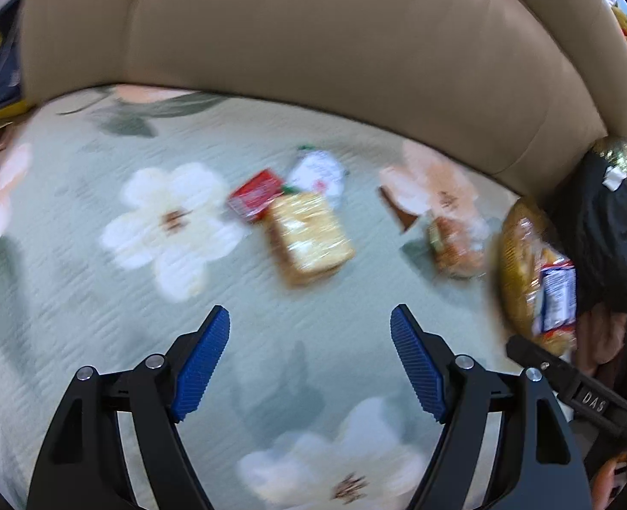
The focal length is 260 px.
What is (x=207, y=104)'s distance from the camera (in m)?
0.277

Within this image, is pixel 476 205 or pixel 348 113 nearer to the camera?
pixel 348 113

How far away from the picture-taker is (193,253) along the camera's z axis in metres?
0.215

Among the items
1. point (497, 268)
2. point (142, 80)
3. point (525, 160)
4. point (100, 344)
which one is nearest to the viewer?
point (100, 344)

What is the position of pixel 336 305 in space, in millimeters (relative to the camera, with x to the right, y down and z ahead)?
(22, 47, 242)

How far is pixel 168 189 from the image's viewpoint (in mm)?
227

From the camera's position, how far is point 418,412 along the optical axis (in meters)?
0.224

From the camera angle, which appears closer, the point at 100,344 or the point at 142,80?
the point at 100,344

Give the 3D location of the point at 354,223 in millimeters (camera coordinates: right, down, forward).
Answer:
(45, -34, 286)

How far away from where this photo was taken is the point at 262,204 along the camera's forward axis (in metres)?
0.242

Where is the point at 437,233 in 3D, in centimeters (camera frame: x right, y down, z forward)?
(15.3, -2.5, 30.1)

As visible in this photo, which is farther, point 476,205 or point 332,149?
point 476,205

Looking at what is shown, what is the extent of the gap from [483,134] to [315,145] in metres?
0.298

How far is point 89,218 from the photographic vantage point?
0.185 meters

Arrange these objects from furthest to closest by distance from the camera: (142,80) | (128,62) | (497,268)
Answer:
1. (497,268)
2. (142,80)
3. (128,62)

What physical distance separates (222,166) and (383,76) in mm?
231

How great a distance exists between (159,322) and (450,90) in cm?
43.8

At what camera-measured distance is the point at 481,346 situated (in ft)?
0.919

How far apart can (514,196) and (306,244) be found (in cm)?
57.0

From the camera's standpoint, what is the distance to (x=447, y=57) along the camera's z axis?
24.1 cm

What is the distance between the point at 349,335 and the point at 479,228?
301mm

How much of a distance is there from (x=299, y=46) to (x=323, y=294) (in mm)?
279

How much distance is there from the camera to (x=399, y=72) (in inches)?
10.51
